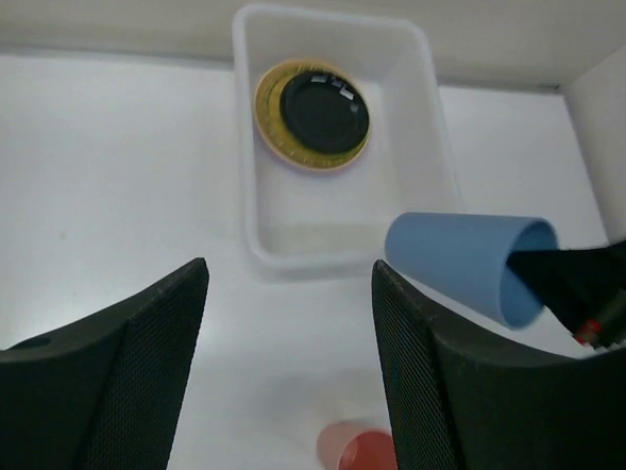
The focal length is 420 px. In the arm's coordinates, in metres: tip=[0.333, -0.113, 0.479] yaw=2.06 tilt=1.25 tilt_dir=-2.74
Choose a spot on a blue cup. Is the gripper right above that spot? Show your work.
Blue cup: pixel (456, 254)
Where the gripper would land: (213, 343)
Offset right in the picture ~ 0.166 m
Offset up in the picture ~ 0.053 m
Picture right, in the arm's axes = (cos(yaw), sin(yaw)) = (cos(2.06), sin(2.06)) = (-0.470, 0.883)
Picture up, in the arm's axes = (-sin(yaw), cos(yaw)) = (-0.883, -0.470)
Move = offset right * picture right + offset up * picture up = 0.166 * (-0.470, 0.883) + 0.053 * (-0.883, -0.470) = (-0.125, 0.122) m
Goal = tip + move = (0.333, -0.113) + (-0.125, 0.122) = (0.208, 0.009) m
Distance to move = sqrt((-0.125)**2 + 0.122**2) = 0.175 m
Lined up (within 0.02 m)? 0.175 >= 0.02, so no
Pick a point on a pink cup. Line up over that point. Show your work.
Pink cup: pixel (350, 446)
Where the gripper would land: (213, 343)
Offset right in the picture ~ 0.147 m
Offset up in the picture ~ -0.110 m
Picture right, in the arm's axes = (cos(yaw), sin(yaw)) = (cos(2.06), sin(2.06)) = (-0.470, 0.883)
Picture up, in the arm's axes = (-sin(yaw), cos(yaw)) = (-0.883, -0.470)
Move = offset right * picture right + offset up * picture up = 0.147 * (-0.470, 0.883) + (-0.110) * (-0.883, -0.470) = (0.028, 0.182) m
Goal = tip + move = (0.333, -0.113) + (0.028, 0.182) = (0.361, 0.069) m
Distance to move = sqrt(0.028**2 + 0.182**2) = 0.184 m
Already lined up (within 0.02 m)? 0.184 >= 0.02, so no
